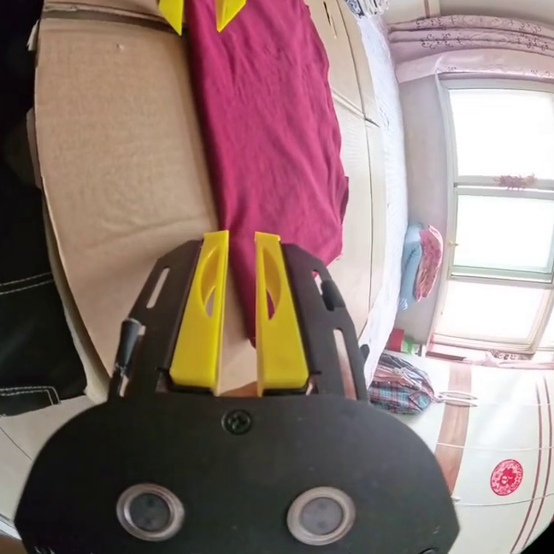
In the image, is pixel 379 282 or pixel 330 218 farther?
pixel 379 282

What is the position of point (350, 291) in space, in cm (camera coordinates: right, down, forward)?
(25.1, 5.2, 80.7)

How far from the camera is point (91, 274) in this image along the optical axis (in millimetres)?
156

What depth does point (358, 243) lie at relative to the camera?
0.821m

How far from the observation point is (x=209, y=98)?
0.197 m

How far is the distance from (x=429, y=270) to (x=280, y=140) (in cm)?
289.3

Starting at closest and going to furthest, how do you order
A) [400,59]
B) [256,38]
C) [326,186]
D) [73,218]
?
[73,218], [256,38], [326,186], [400,59]

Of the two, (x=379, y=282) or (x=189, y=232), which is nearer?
(x=189, y=232)

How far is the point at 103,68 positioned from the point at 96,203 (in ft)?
0.401

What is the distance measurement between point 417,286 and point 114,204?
3097mm

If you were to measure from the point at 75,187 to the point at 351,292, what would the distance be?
812mm

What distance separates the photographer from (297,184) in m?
0.355

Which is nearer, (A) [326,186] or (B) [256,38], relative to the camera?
(B) [256,38]

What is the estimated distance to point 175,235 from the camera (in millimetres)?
219

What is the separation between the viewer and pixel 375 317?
1458 mm

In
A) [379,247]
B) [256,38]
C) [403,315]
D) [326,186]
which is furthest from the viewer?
[403,315]

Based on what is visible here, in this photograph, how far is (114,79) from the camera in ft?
0.411

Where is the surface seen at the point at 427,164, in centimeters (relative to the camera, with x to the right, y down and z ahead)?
(206.7, -136.5, 265.2)

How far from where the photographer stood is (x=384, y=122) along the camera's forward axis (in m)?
1.396

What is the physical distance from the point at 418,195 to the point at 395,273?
1.482m

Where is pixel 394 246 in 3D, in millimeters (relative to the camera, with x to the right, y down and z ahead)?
(988, -221, 1896)

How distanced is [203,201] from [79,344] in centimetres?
18.9

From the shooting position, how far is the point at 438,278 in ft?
10.537
